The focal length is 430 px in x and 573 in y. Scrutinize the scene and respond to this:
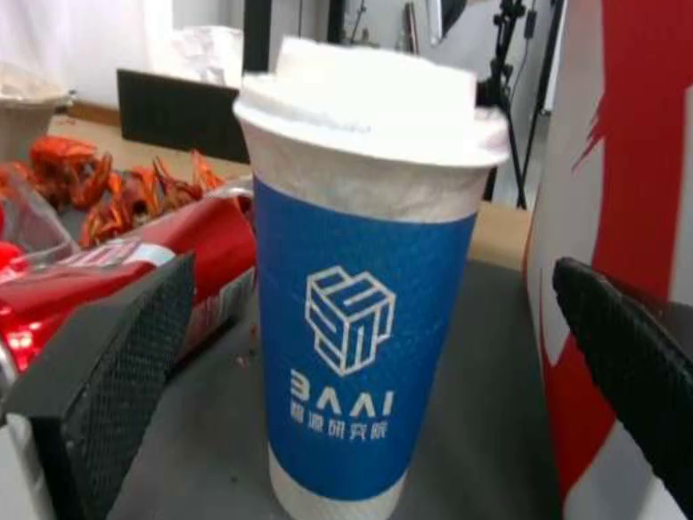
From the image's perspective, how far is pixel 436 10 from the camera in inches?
42.76

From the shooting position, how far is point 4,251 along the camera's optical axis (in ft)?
0.756

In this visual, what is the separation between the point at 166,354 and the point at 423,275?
0.226ft

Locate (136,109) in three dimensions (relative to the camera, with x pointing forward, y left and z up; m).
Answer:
(0.637, 0.314, 0.169)

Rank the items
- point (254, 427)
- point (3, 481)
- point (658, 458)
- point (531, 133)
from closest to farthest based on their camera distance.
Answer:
1. point (3, 481)
2. point (658, 458)
3. point (254, 427)
4. point (531, 133)

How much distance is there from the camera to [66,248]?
239 mm

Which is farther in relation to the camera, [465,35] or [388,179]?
[465,35]

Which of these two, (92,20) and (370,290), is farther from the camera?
(92,20)

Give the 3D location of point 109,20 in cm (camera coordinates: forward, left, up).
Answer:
(70.5, 39.7, 30.0)

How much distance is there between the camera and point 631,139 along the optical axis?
14.6cm

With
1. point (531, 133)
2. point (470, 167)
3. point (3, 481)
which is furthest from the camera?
point (531, 133)

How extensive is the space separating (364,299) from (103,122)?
2.519 feet

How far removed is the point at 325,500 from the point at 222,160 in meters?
0.537

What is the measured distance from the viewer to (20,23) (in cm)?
79.5

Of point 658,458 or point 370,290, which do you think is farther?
point 370,290

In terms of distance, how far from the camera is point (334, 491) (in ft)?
0.488

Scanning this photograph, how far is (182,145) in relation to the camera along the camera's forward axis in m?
0.638

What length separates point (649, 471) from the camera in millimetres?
113

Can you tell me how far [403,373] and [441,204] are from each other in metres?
0.043

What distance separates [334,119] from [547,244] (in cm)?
17.3

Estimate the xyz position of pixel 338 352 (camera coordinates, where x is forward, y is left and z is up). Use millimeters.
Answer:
(129, 2, -20)

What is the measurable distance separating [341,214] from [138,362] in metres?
0.054

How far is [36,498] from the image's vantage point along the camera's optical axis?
6.1 cm
